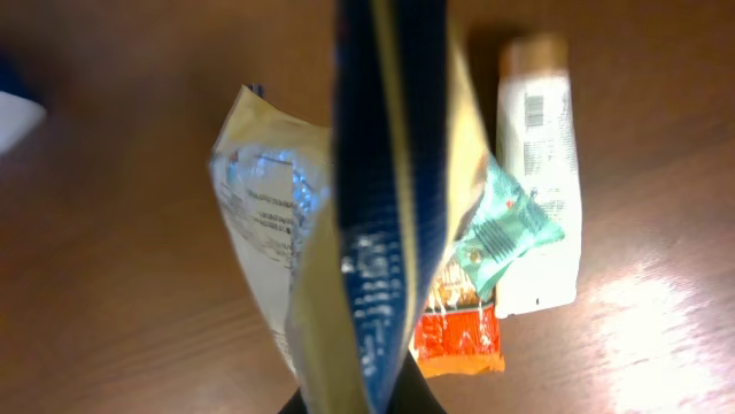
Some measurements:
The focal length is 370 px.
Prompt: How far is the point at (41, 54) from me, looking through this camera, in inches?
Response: 15.3in

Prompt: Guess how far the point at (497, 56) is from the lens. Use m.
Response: 0.320m

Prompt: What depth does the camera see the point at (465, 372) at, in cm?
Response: 32.8cm

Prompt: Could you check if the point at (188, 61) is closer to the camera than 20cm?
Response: No

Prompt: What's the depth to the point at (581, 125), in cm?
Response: 31.3cm

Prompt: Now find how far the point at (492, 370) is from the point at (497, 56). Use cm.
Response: 27.3cm

